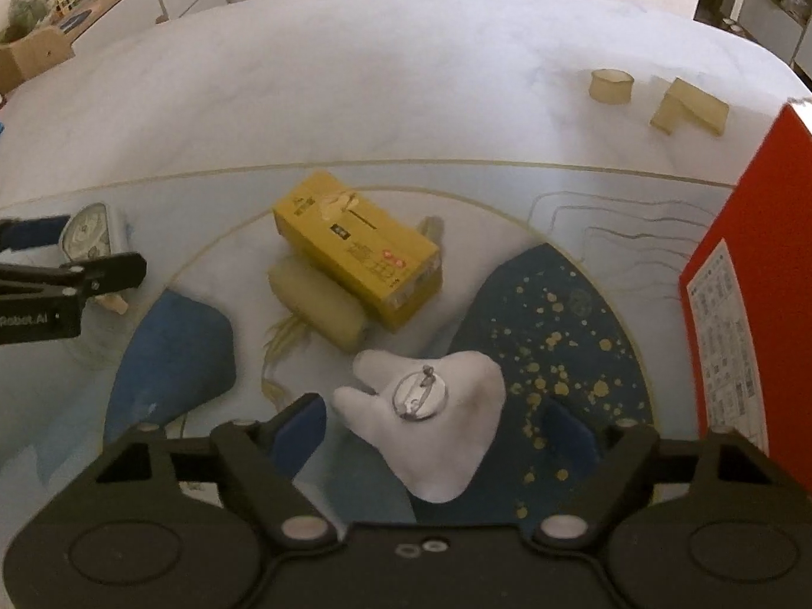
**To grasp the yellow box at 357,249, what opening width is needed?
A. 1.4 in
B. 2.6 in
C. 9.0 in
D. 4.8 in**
A. 1.4 in

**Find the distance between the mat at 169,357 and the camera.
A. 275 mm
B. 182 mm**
B. 182 mm

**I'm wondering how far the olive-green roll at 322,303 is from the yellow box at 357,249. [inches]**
1.0 in

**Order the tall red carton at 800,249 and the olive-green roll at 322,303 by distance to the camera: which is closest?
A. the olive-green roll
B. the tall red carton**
B. the tall red carton

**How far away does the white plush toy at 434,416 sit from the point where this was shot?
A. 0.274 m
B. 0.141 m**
B. 0.141 m

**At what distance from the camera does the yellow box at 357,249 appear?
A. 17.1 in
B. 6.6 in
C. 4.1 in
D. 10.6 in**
B. 6.6 in

